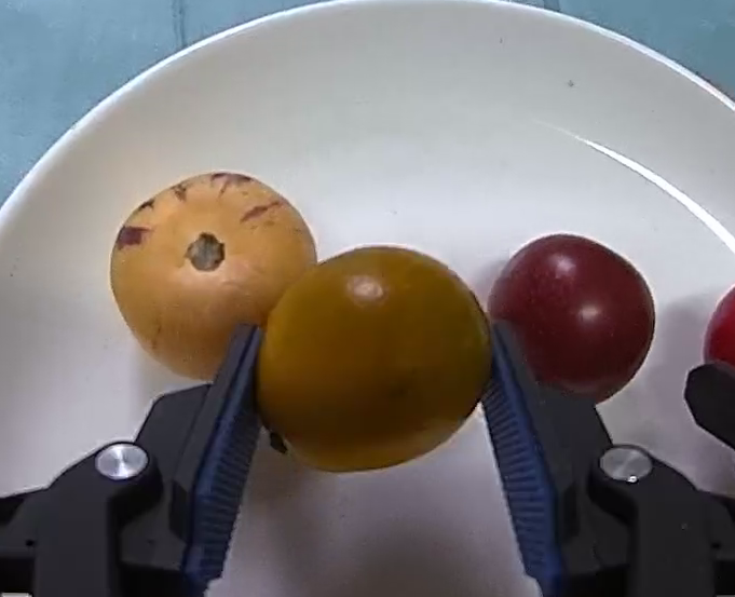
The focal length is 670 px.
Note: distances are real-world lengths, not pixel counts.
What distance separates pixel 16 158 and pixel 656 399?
0.636 feet

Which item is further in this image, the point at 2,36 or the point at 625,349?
the point at 2,36

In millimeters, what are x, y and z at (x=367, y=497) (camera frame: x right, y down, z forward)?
(0, 48, 153)

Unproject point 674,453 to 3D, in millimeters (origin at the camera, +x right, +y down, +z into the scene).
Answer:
(82, 46, 165)

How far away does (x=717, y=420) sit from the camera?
0.135 metres

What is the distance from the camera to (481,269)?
6.91 inches

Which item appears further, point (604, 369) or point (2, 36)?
point (2, 36)

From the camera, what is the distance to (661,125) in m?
0.181

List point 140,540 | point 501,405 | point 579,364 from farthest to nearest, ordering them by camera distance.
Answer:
point 579,364
point 501,405
point 140,540

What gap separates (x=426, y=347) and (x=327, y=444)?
0.023m

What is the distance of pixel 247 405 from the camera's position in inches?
4.19

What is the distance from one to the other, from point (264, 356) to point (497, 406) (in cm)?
4.0

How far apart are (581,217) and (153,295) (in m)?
0.119

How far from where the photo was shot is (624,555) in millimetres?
72

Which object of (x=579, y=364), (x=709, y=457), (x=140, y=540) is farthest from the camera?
(x=709, y=457)

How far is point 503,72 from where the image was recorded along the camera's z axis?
7.04 inches

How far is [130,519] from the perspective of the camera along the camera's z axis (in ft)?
0.252

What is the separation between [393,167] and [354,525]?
0.309 ft

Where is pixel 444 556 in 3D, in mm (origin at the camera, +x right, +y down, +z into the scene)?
(18, 63, 151)

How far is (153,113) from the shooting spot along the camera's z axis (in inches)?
5.87

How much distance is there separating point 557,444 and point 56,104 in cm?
16.9

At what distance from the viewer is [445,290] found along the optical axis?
0.361 feet

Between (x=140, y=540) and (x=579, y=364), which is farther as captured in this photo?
(x=579, y=364)
